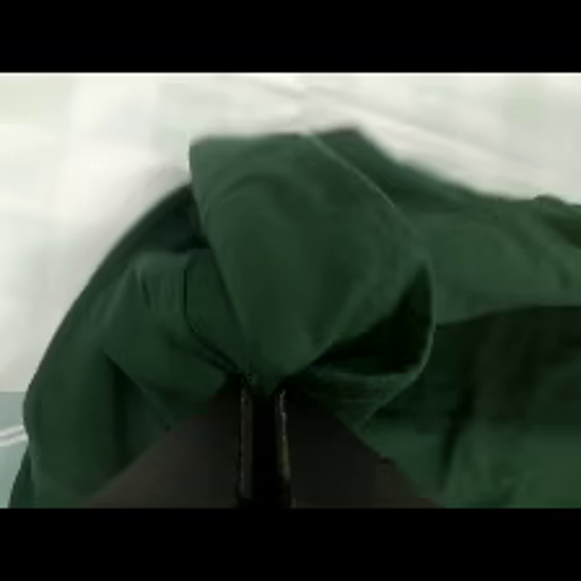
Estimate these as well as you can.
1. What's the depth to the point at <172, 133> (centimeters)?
30.8 centimeters.
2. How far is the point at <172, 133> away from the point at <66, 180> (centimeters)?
5.8 centimeters.
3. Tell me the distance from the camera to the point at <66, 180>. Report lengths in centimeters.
28.3 centimeters.
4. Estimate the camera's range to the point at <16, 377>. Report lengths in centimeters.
26.8 centimeters.
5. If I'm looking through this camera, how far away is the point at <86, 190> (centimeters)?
28.7 centimeters.
